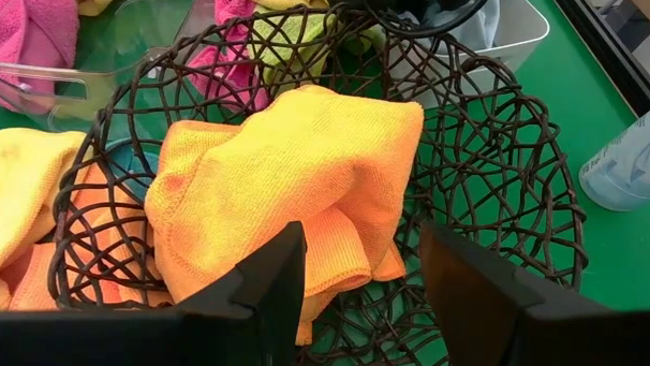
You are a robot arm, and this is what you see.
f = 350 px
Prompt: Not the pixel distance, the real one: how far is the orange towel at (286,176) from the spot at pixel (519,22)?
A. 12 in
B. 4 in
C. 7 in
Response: A.

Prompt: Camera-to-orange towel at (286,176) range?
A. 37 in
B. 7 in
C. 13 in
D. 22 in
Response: B.

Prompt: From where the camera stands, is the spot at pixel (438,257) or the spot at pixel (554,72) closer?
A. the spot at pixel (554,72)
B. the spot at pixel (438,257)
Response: B.

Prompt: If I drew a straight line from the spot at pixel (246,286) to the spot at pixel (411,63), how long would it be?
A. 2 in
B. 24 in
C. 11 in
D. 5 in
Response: C.

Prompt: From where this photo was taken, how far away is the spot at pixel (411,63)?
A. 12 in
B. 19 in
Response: A.

